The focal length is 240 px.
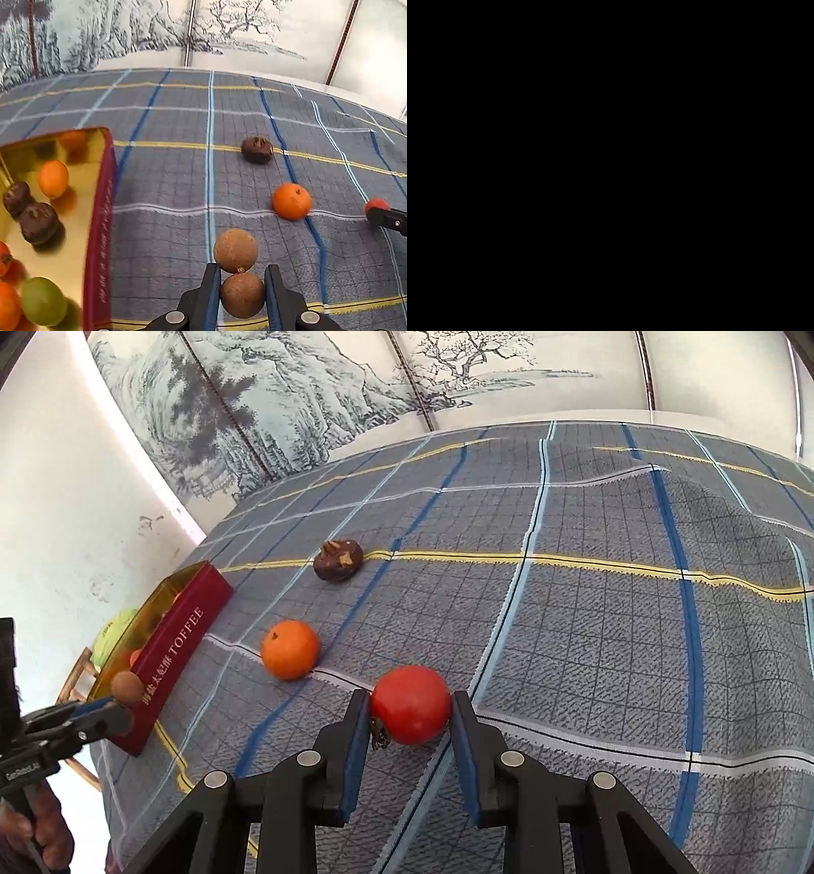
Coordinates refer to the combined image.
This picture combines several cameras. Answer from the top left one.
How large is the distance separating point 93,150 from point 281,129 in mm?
276

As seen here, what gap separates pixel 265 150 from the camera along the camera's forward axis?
287 millimetres

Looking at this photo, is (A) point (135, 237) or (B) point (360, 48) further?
(B) point (360, 48)

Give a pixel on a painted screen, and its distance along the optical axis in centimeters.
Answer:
(205, 13), 62.1 centimeters

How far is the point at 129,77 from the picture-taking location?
52.2 centimetres

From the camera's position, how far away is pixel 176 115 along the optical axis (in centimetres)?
37.6

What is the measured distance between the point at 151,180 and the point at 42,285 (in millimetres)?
157

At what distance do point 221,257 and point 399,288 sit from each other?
0.698ft

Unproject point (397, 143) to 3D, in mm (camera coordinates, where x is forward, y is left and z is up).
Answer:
(425, -437, 74)

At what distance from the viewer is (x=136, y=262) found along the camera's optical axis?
0.182 metres

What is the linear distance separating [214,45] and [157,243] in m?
0.660

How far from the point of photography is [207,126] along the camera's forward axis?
355 mm

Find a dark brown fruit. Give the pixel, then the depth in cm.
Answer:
(256, 149), 28.4 cm

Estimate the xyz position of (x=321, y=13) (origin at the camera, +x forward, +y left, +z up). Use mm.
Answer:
(599, -340, 510)

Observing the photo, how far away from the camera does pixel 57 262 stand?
174 millimetres

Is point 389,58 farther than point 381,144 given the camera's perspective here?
Yes

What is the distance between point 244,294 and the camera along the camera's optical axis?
0.088 metres

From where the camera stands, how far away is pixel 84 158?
26.8 cm

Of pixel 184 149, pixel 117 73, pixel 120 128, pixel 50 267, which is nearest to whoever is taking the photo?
pixel 50 267
